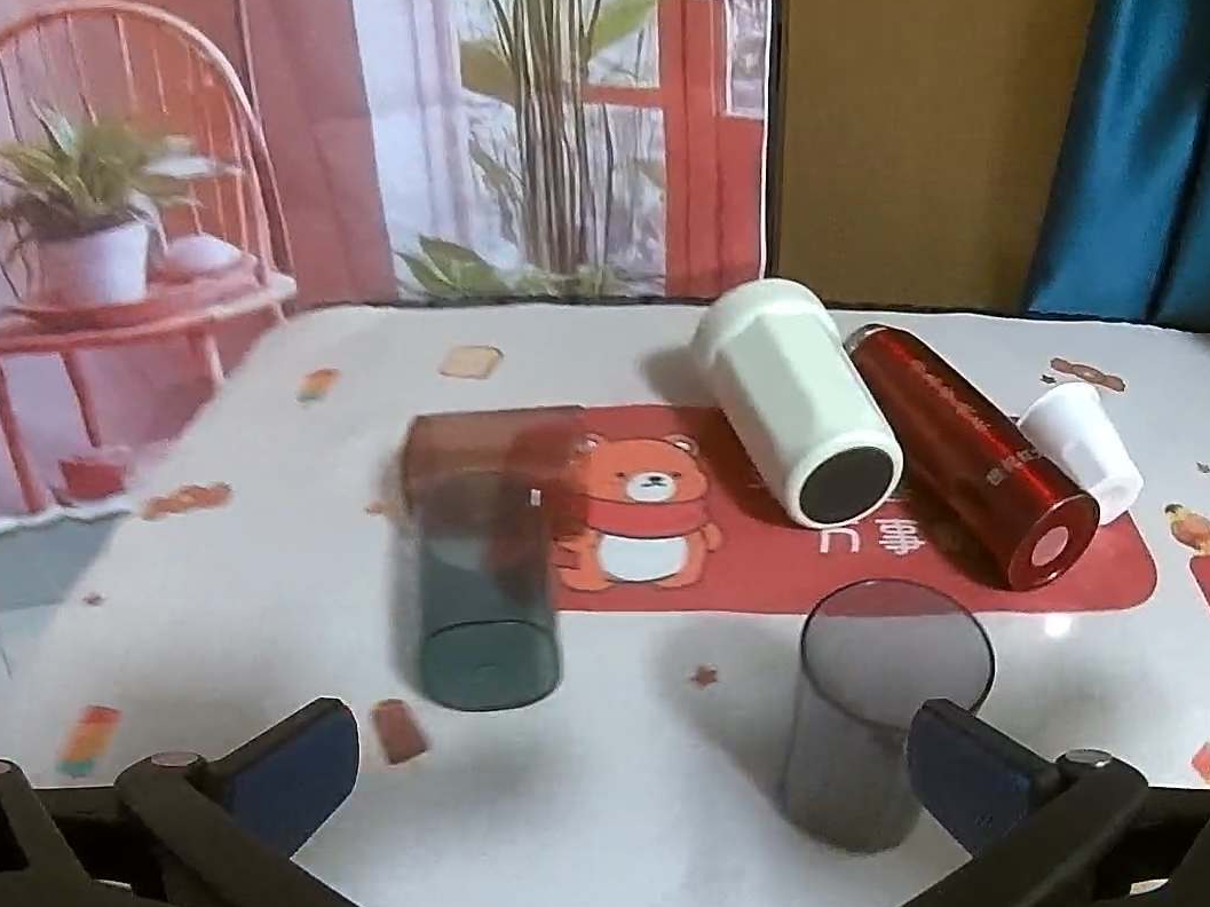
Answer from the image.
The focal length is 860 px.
Moving the white tumbler horizontally to reach the small white cup: right or left? Answer: Right
Along the camera's axes, how far is it from the small white cup near (x=1084, y=443) to the red bottle near (x=975, y=462) in each of left/right, up/down and forward/back? Answer: 7.6 centimetres left, then 1.2 centimetres down, then 1.1 centimetres back
Hey, can you tell me if the white tumbler is narrower than 20 centimetres? Answer: Yep
